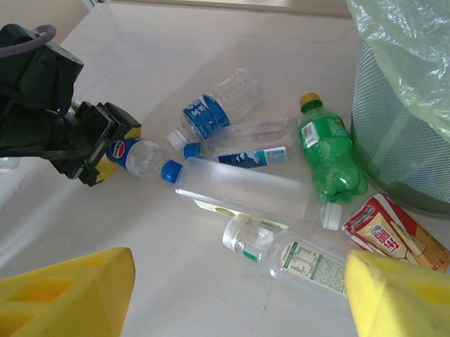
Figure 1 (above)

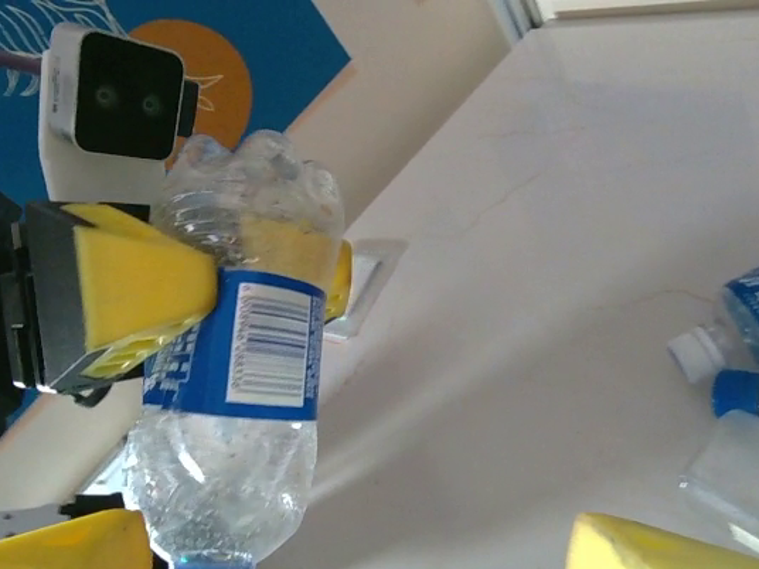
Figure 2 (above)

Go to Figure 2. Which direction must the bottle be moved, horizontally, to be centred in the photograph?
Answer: right
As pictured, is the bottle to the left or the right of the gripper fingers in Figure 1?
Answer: right
